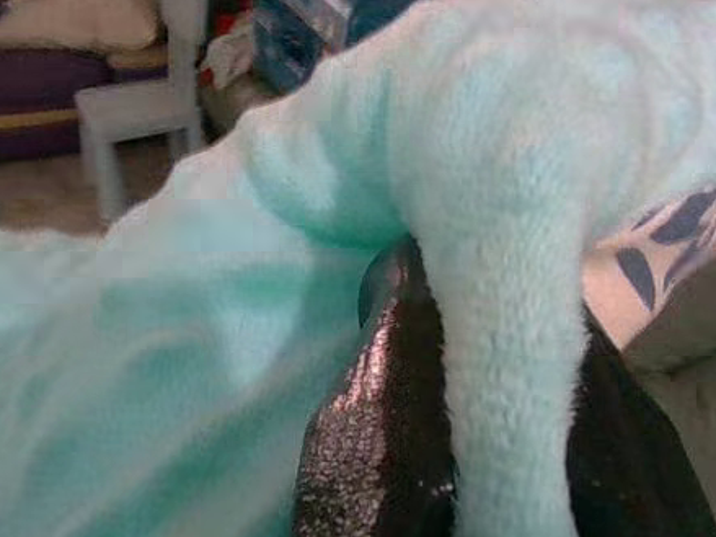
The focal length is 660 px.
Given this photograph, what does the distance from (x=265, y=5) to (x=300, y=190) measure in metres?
1.24

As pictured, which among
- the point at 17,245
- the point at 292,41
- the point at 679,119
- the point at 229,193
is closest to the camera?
the point at 679,119

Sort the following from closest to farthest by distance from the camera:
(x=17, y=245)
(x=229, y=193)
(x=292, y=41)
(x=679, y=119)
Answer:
(x=679, y=119)
(x=229, y=193)
(x=17, y=245)
(x=292, y=41)

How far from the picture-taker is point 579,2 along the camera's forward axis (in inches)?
3.96

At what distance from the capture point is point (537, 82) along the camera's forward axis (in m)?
0.07

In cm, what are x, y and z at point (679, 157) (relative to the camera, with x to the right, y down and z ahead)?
(5.0, -1.7, 9.9)

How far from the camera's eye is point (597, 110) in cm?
7.4

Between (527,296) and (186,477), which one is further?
(186,477)

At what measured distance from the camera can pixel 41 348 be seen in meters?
0.15

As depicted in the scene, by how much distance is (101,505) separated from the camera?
10.6 centimetres

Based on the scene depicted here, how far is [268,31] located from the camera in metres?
1.25

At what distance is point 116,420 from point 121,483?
0.01 meters

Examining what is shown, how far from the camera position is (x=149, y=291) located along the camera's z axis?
0.411ft

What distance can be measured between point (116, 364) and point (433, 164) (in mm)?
73

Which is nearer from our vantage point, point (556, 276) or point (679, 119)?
point (556, 276)

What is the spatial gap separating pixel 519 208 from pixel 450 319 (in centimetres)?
1.3

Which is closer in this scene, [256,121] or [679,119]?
[679,119]

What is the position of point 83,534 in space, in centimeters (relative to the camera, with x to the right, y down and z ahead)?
(-4.0, 3.9, 10.4)

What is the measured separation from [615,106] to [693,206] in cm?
4.8

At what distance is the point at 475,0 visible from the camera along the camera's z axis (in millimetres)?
101

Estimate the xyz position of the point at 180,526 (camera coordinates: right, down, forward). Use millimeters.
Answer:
(-25, 36, 98)

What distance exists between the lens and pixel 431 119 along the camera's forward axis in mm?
77

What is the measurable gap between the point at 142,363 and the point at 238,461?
2.7 centimetres
